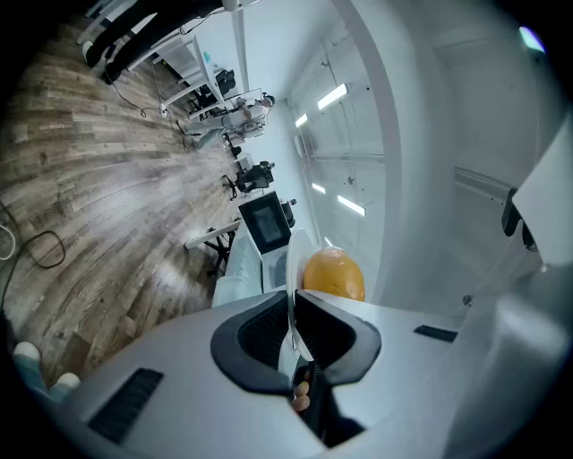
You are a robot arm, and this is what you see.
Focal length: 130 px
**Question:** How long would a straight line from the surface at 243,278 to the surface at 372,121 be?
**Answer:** 344.3 centimeters

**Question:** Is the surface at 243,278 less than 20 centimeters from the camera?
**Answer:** no

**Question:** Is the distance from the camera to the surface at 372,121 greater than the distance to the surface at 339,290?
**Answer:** yes

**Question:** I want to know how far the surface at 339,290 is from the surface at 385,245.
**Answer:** 202.4 centimeters

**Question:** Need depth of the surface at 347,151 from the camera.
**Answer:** 333.5 centimeters

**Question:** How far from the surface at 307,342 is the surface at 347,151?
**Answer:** 425.1 centimeters

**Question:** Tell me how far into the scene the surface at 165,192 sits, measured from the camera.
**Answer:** 105.5 centimeters

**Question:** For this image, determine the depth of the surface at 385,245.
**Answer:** 164.2 centimeters

